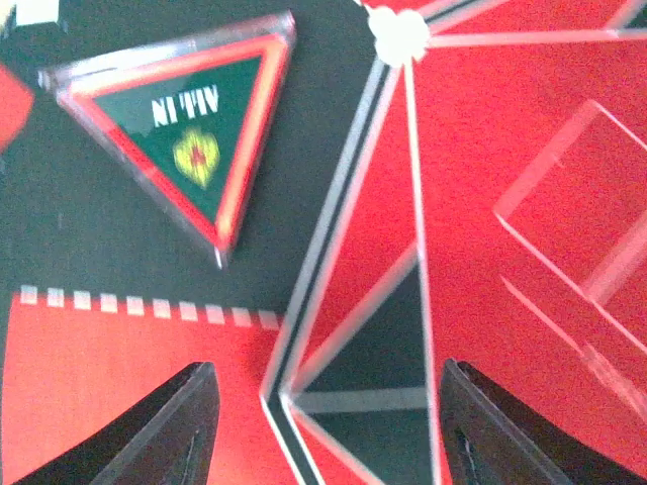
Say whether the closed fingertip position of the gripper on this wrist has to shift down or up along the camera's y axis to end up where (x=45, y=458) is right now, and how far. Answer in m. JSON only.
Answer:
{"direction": "down", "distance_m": 0.027}

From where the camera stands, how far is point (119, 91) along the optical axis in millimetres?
110

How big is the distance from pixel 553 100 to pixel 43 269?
6.14 inches

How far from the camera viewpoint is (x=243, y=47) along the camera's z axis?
11.0 cm

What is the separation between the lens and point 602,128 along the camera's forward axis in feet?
0.375

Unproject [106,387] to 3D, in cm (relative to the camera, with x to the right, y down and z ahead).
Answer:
(-6.1, 4.1, 11.1)

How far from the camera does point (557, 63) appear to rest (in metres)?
0.115

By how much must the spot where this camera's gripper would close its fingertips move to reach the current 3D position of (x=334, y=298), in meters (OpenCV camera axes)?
(0.002, -0.018, 0.017)

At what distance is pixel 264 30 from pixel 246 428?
113mm

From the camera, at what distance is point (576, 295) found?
113 mm

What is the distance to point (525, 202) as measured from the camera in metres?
0.114

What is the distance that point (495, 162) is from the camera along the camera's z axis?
0.114m

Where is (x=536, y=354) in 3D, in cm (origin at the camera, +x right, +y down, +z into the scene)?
(6.2, 3.2, 11.2)

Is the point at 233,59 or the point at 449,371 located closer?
the point at 449,371

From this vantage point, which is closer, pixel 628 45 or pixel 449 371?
pixel 449 371

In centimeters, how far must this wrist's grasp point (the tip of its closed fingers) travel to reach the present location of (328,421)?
2.3

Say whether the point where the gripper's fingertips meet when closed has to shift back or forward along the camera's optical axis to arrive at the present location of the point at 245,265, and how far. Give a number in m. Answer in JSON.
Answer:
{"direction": "forward", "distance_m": 0.017}

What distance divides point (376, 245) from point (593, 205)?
0.065m

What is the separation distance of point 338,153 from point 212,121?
1.43 inches

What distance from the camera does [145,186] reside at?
11.2cm

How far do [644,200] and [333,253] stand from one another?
0.302 feet

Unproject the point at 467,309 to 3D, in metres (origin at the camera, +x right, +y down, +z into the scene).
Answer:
(0.042, 0.019, 0.113)

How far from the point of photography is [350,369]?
0.367ft
